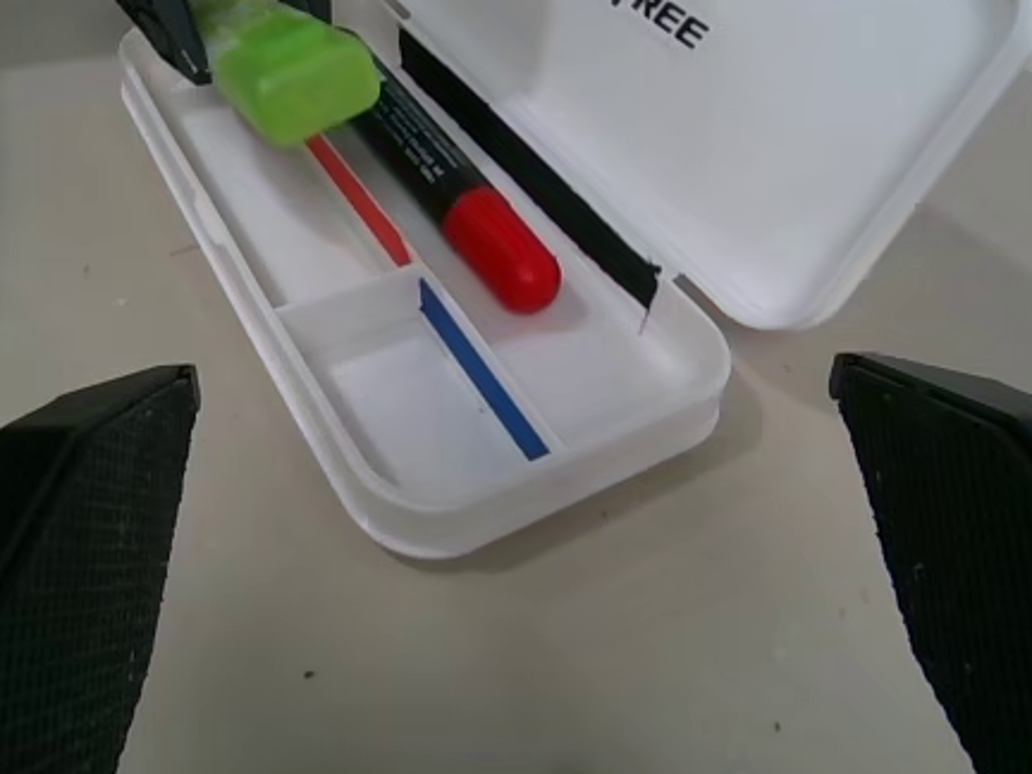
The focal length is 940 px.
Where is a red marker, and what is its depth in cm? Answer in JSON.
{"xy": [459, 211], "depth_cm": 22.8}
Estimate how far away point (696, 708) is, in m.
0.161
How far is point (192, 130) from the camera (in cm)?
27.3
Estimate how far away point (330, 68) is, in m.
0.210
